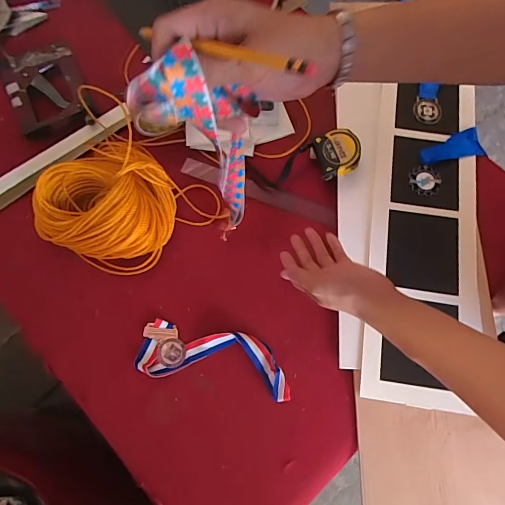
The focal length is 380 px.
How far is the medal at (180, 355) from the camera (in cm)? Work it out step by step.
Endpoints: (135, 359), (289, 389)
True span ≈ 21.3 cm
Span in the image = √((289 − 135)² + (389 − 359)²) = 157 px
Depth = focal length × true span ÷ span in the image = 380 × 21.3 ÷ 157 = 51.6 cm
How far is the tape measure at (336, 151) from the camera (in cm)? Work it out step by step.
Endpoints: (313, 158), (359, 139)
True span ≈ 7.6 cm
Span in the image = √((359 − 313)² + (158 − 139)²) = 50 px
Depth = focal length × true span ÷ span in the image = 380 × 7.6 ÷ 50 = 57.8 cm
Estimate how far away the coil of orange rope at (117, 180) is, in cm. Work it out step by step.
Endpoints: (82, 85), (222, 219)
True span ≈ 28.3 cm
Span in the image = √((222 − 82)² + (219 − 85)²) = 194 px
Depth = focal length × true span ÷ span in the image = 380 × 28.3 ÷ 194 = 55.4 cm
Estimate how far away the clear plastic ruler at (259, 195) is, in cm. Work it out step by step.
Endpoints: (184, 164), (336, 220)
True span ≈ 25.2 cm
Span in the image = √((336 − 184)² + (220 − 164)²) = 162 px
Depth = focal length × true span ÷ span in the image = 380 × 25.2 ÷ 162 = 59.1 cm
